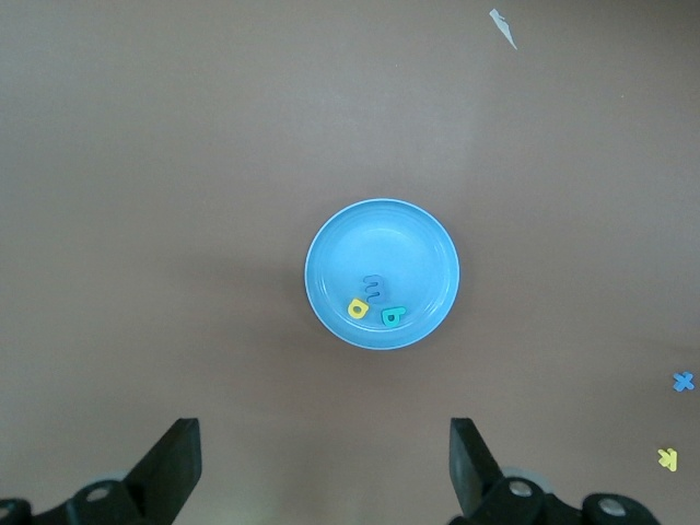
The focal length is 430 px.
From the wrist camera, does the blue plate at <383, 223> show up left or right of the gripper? right
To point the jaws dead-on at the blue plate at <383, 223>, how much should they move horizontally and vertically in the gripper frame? right by 0.048 m; up by 0.084 m
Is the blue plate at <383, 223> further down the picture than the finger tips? no
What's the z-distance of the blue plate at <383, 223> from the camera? roughly 0.548 m
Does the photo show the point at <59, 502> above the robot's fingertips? no
